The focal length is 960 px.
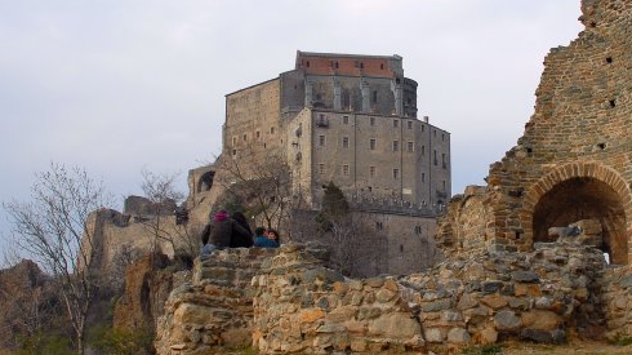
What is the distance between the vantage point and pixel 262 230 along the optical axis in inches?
677

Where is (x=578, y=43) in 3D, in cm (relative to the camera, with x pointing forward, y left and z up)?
(2173, -606, 310)

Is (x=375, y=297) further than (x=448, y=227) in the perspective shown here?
No

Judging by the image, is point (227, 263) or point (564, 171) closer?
point (227, 263)

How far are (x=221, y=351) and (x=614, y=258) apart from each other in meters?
10.5

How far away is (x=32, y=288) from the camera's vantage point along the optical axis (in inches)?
1922

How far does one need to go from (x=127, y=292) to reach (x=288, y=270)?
127ft

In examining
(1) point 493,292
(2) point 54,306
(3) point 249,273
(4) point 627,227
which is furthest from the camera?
(2) point 54,306

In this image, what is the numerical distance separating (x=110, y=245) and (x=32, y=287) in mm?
32393

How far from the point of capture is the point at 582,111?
2111 centimetres

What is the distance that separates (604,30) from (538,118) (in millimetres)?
2488

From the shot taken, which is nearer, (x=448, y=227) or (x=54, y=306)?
(x=448, y=227)

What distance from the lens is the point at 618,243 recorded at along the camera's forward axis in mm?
21124

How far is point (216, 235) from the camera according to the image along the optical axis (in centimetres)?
1654

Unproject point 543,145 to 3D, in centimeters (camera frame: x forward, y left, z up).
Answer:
(2124, -512, 73)

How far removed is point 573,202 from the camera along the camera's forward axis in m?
22.0

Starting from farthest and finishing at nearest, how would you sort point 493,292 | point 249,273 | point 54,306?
point 54,306, point 249,273, point 493,292

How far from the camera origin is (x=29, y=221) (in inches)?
1403

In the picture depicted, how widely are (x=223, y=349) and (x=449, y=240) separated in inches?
380

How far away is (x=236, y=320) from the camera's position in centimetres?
1500

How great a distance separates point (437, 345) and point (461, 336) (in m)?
0.31

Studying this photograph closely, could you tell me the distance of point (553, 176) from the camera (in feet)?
68.9

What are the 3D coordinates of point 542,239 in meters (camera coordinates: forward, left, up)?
(21.79, -5.22, -1.43)
